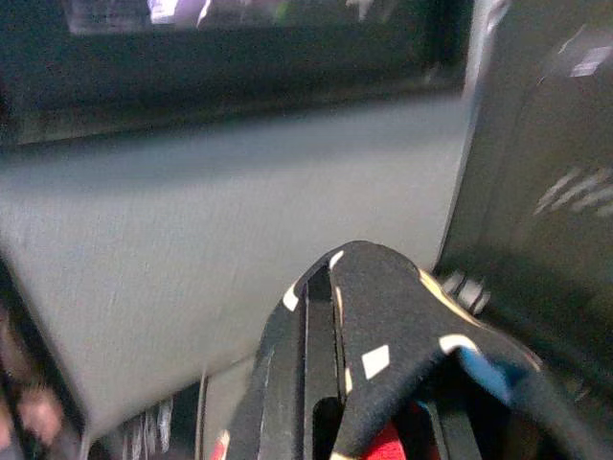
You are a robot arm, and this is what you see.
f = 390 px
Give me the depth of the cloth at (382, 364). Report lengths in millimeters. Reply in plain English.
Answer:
That's 67 mm.
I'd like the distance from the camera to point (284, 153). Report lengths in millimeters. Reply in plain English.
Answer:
Depth: 449 mm.
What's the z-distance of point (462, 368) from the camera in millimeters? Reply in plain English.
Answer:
Roughly 67 mm from the viewpoint.
